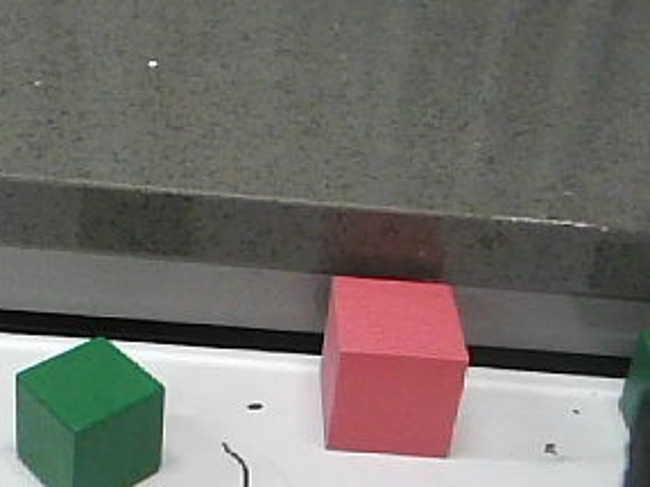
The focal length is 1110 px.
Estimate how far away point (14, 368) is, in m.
0.56
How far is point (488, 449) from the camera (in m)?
0.54
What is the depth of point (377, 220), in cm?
54.9
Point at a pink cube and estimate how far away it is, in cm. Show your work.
Position in the image: (397, 359)
Edges: (388, 451), (401, 281)
Span in pixels = √((401 - 388)² + (451 - 281)²) = 170 px
Physical span ≈ 8.1 cm
Depth = focal length × physical span / span in pixels = 1110 × 8.1 / 170 = 52.9 cm
